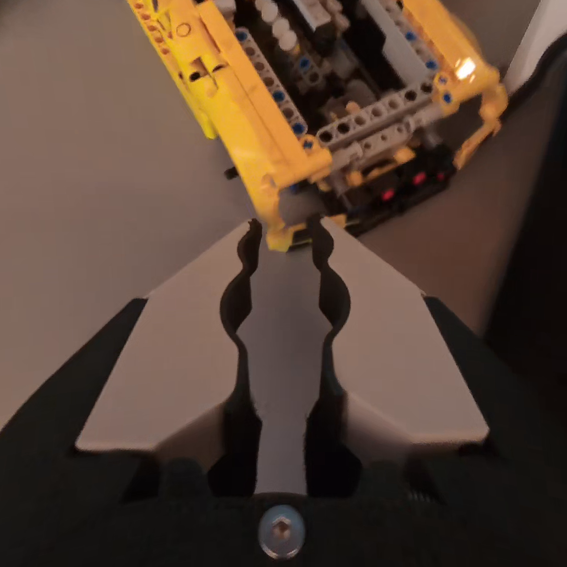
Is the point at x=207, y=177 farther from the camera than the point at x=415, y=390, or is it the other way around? It's the point at x=207, y=177.
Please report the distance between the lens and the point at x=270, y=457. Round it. Depth: 0.17m.
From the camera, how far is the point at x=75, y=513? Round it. Its depth is about 0.06m.
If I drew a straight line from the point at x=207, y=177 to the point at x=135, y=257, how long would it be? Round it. About 0.05m, straight-line.
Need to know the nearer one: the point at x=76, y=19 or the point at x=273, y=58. It looks like the point at x=273, y=58 is nearer.
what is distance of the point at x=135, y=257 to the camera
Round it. 0.18m from the camera.
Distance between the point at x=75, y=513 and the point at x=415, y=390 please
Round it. That's roughly 0.06m.
